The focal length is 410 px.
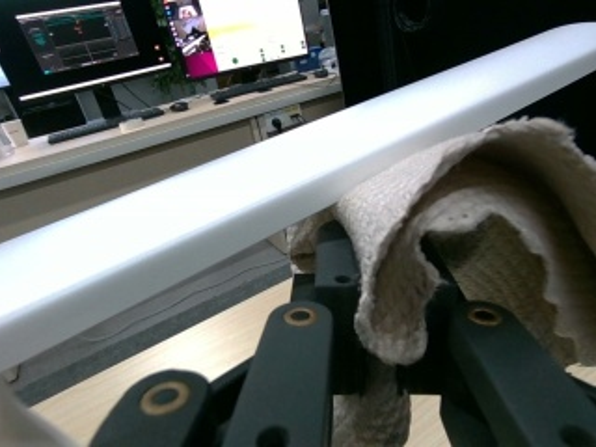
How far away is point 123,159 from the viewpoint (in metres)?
1.514

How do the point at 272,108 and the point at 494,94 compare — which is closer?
the point at 494,94

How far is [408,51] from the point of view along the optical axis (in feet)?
4.557

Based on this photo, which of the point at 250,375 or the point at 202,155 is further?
the point at 202,155

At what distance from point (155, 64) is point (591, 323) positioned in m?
2.039

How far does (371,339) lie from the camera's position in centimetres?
6.9

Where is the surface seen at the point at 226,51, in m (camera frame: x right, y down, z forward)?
(-0.327, -0.800, 1.910)

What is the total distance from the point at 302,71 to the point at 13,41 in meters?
1.163

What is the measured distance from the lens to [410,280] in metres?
0.072

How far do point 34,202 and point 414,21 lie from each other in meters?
1.410

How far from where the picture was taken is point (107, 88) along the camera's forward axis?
6.132 feet

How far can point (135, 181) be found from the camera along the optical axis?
1.561 metres

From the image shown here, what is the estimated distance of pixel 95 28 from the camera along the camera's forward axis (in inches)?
67.11

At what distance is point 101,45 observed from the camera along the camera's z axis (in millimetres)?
1734

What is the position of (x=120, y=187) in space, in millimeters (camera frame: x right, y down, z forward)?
(-647, -133, 1544)

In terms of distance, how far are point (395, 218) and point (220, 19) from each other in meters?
2.038

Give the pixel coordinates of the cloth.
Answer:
[500, 215]

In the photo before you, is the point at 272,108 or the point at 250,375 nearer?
the point at 250,375
